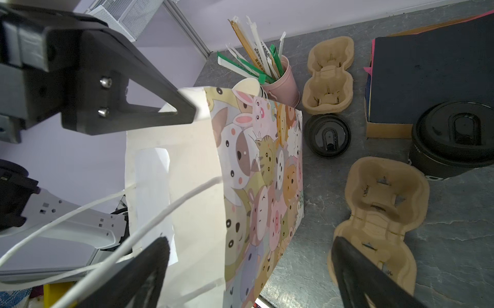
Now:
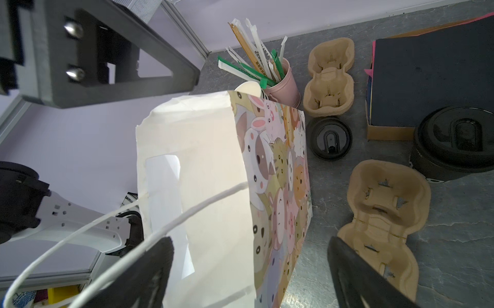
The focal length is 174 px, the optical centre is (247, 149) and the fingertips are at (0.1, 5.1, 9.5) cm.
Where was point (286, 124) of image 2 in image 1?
[279, 122]
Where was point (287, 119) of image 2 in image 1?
[281, 118]
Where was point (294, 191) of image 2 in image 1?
[283, 190]
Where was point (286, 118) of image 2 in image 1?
[280, 117]
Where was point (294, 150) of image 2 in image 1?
[288, 149]
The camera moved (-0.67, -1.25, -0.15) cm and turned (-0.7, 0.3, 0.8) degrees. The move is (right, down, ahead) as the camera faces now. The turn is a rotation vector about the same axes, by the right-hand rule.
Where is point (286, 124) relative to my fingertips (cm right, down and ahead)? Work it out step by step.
In image 1: (279, 122)
Lens distortion: small
With the camera's turn undone = (279, 122) rotated by (0.7, -0.3, -0.8) degrees = (278, 119)
Parallax in x = 278 − 286 = -8 px, too small to triangulate
Depth ≈ 20.9 cm
Right of the camera = (x − centre x) × depth / focal length = (286 − 247) × 20.9 / 174 = 4.7 cm
Down from the camera = (y − centre y) × depth / focal length = (124 − 149) × 20.9 / 174 = -3.0 cm
Offset = (right, down, depth) − fingertips = (4.7, -3.0, 20.9) − (0.1, 5.1, 9.5) = (4.6, -8.1, 11.4) cm
Between the fingers? no
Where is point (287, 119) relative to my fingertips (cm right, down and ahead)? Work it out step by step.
In image 1: (281, 118)
Lens distortion: small
With the camera's turn undone = (281, 118) rotated by (0.7, -0.3, -0.8) degrees = (280, 115)
Parallax in x = 280 − 287 = -7 px, too small to triangulate
Depth ≈ 21.4 cm
Right of the camera ≈ 4.9 cm
Down from the camera ≈ -3.5 cm
Offset = (right, down, depth) − fingertips = (4.9, -3.5, 21.4) − (0.1, 5.1, 9.5) = (4.8, -8.6, 11.9) cm
Between the fingers? no
